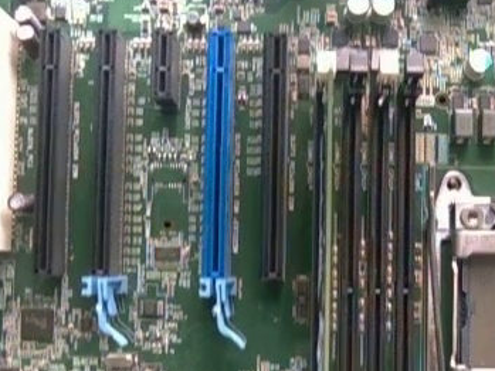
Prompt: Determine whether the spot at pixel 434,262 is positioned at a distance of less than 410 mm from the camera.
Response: yes

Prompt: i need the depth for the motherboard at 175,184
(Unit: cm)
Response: The camera is 21.8 cm from the motherboard at 175,184.

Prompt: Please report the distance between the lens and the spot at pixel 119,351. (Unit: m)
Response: Depth: 0.211 m.

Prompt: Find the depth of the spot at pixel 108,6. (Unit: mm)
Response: Roughly 231 mm from the viewpoint.

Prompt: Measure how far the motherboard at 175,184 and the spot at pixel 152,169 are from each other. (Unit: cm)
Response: They're about 1.1 cm apart.

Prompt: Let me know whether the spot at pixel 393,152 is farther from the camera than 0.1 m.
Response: yes

